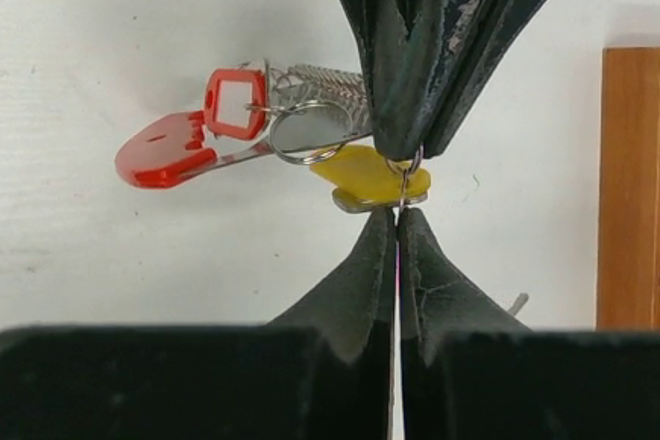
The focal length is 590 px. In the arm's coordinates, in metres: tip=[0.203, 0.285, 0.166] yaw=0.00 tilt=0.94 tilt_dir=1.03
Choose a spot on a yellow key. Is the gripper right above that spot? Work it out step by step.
Yellow key: pixel (357, 169)
Spot straight below the gripper: (206, 154)
Offset right in the picture ~ -0.006 m (as if seen from straight overhead; perspective puts the point's pixel right of the landing spot)
Offset up in the picture ~ 0.012 m (as if seen from straight overhead; perspective puts the point's pixel below the landing spot)
Picture right, in the arm's axes = (cos(yaw), sin(yaw)) = (cos(0.00), sin(0.00)) = (1.000, 0.000)
Picture up, in the arm's axes = (-sin(yaw), cos(yaw)) = (0.000, 1.000)
Move = offset right * picture right + offset up * picture up = -0.006 * (1.000, 0.000) + 0.012 * (0.000, 1.000) = (-0.006, 0.012) m
Target = tip + move = (0.203, 0.285) + (-0.006, 0.012) = (0.197, 0.297) m
Distance to move = sqrt((-0.006)**2 + 0.012**2) = 0.013 m
Lined up (within 0.02 m)? 0.013 < 0.02, so yes
